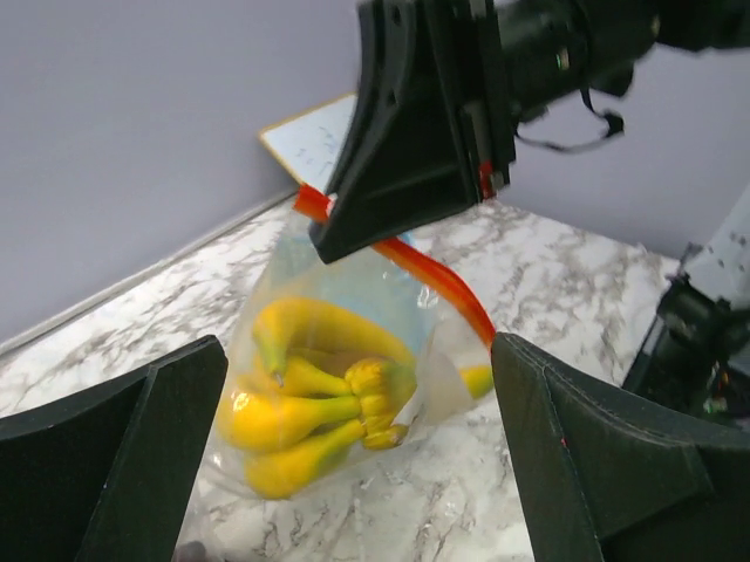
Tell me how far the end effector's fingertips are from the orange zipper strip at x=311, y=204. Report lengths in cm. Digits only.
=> 10.8
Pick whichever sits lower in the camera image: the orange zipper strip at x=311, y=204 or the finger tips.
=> the finger tips
